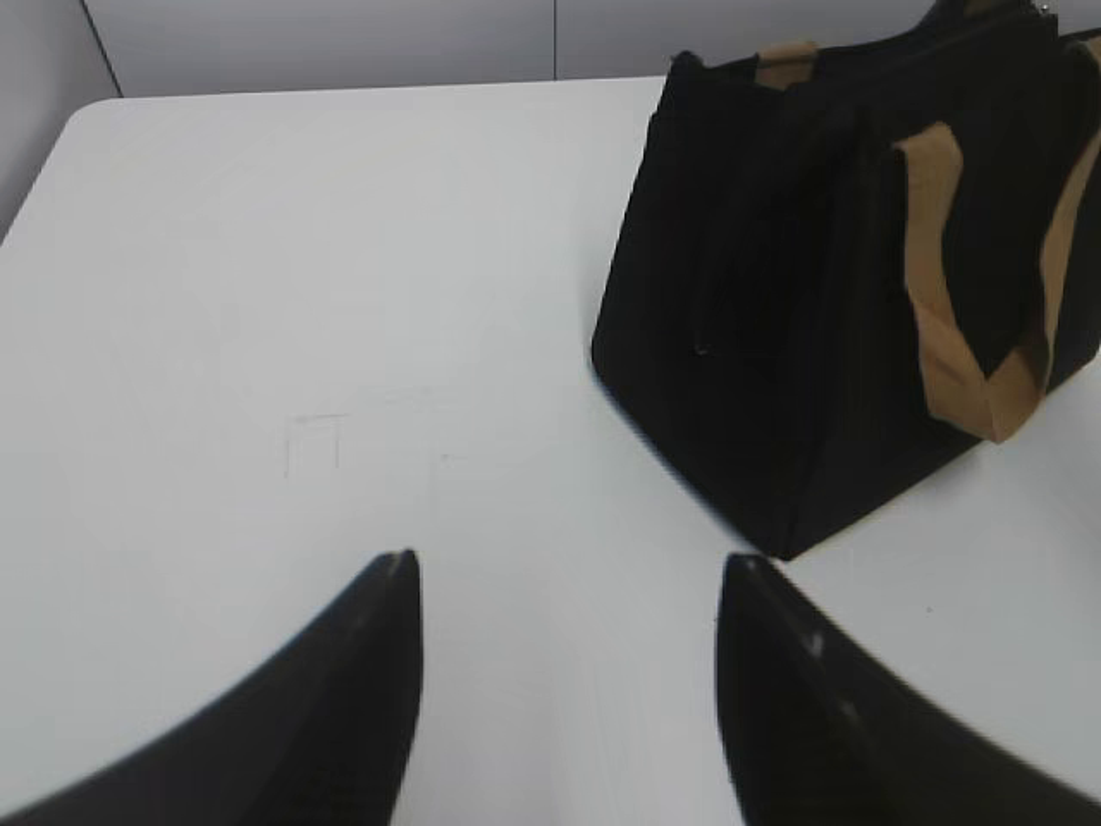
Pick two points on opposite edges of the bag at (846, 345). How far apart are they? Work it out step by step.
True span: about 21.0 cm
Opposite edges: (846, 47), (846, 525)
Span in pixels = 525 - 47 = 478 px
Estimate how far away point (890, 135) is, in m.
0.29
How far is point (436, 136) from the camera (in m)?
0.67
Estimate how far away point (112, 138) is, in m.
0.69
